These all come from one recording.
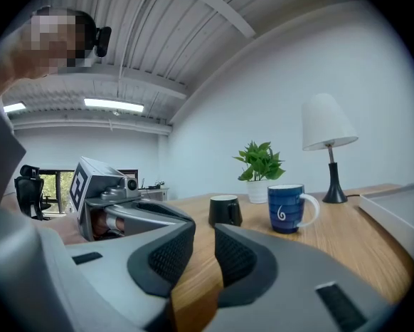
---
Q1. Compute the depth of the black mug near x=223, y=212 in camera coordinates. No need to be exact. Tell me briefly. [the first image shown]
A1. 232 mm, roughly.

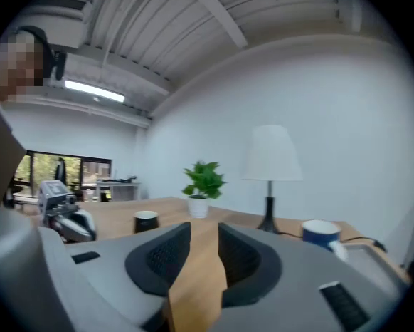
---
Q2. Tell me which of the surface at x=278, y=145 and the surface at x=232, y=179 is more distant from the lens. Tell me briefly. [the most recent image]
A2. The surface at x=232, y=179 sits farther back.

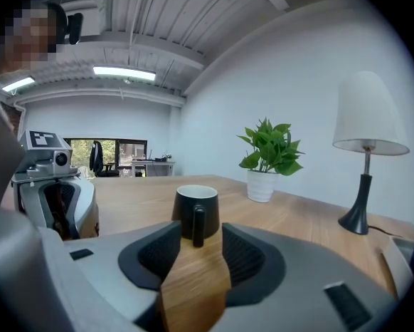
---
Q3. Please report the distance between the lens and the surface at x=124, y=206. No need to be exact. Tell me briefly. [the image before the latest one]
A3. It's about 511 mm away.

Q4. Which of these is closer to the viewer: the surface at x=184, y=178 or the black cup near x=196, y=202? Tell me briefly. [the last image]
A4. The black cup near x=196, y=202 is in front.

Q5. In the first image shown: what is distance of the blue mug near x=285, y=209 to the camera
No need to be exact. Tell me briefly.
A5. I'd say 164 mm.

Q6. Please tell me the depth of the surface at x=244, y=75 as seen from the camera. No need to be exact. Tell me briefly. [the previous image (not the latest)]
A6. About 1120 mm from the camera.

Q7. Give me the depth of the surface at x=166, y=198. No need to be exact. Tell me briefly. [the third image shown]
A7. 306 mm from the camera.

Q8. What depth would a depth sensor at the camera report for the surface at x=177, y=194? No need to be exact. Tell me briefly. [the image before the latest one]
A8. Its depth is about 1634 mm.

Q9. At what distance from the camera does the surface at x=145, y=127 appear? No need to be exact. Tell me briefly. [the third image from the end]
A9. Its depth is about 2503 mm.

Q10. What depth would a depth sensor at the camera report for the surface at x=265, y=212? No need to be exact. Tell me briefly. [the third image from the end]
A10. 305 mm, roughly.

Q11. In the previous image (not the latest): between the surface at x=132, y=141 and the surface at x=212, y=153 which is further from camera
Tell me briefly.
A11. The surface at x=132, y=141 is the more distant one.

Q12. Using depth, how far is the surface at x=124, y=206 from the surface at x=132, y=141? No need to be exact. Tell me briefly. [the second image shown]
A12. ~2988 mm

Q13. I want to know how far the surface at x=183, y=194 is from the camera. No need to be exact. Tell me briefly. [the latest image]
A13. It's roughly 154 mm from the lens.

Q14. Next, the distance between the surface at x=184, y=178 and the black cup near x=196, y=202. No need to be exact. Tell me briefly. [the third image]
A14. I get 494 mm.

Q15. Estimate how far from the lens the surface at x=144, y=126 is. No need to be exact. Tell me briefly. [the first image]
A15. 2467 mm from the camera.

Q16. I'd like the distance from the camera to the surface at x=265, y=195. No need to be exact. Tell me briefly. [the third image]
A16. Depth: 316 mm.

